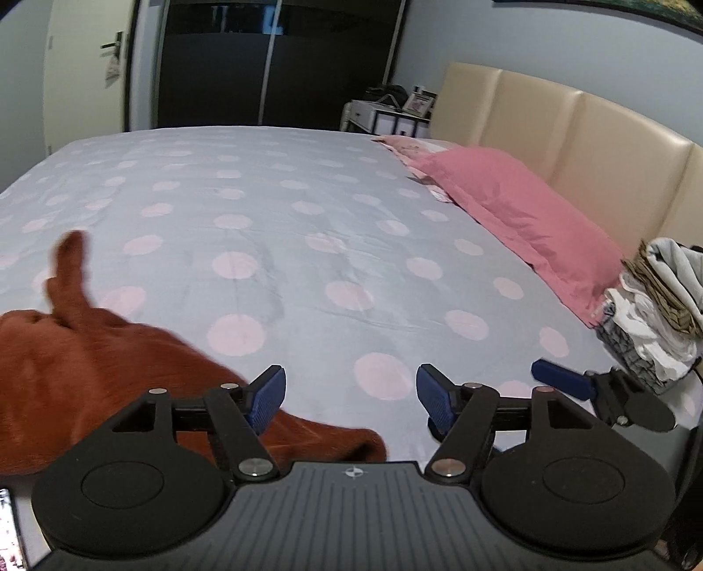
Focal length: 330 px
**Are the camera and the surface at [292, 73] less than 450 centimetres apart?
a. Yes
b. No**
a.

**Does the surface at [230, 232] lie beyond 120 centimetres of the camera?
a. No
b. Yes**
a.

**How far back from the lens is the surface at [208, 119]?
a. 674.2 centimetres
b. 191.1 centimetres
c. 1266.3 centimetres
d. 359.0 centimetres**
b.

**Is the surface at [304, 275] more distant from the camera than 120 centimetres?
a. Yes
b. No**
b.

**Camera-to-surface at [274, 158] range?
a. 25.1 centimetres
b. 94.4 centimetres
c. 48.6 centimetres
d. 183.2 centimetres**
b.

**What distance is the surface at [352, 254] from the camera at?
a. 30.6 centimetres
b. 9.0 centimetres
c. 16.6 centimetres
d. 56.5 centimetres**
d.

**What depth does the camera see the surface at [241, 131] at?
a. 434.4 centimetres
b. 63.2 centimetres
c. 120.2 centimetres
d. 228.5 centimetres**
c.

**Can you measure the surface at [274, 158] to the surface at [208, 119]?
a. 148.1 centimetres
b. 302.8 centimetres**
a.

